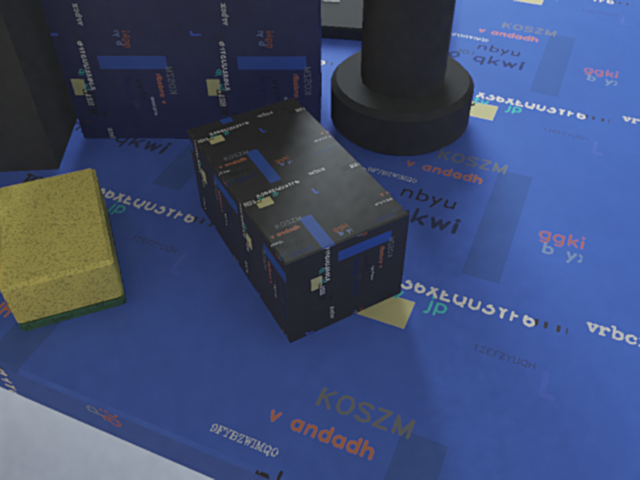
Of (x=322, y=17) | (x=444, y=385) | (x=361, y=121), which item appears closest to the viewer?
(x=444, y=385)

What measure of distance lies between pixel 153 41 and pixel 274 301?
19.7cm

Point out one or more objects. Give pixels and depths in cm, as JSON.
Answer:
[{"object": "box", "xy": [299, 216], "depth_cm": 31.9}]

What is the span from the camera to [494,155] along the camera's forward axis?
1.483 ft

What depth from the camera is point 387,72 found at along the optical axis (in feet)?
1.41

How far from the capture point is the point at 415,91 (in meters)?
0.44

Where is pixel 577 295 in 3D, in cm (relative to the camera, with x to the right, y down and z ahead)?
(14.3, 3.1, 36.0)

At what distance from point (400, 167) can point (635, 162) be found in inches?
6.34

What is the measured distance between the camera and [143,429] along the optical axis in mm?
309

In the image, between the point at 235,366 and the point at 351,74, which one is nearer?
the point at 235,366

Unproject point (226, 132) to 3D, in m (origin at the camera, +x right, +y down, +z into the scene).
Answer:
(-0.053, -0.061, 0.370)

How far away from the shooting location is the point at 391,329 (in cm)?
34.4

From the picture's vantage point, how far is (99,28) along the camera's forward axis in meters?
0.41

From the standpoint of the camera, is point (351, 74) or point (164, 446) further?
point (351, 74)

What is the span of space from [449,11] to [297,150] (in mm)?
143

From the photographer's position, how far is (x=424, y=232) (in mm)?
397

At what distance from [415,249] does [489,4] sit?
0.35 m

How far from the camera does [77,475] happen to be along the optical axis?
926 mm
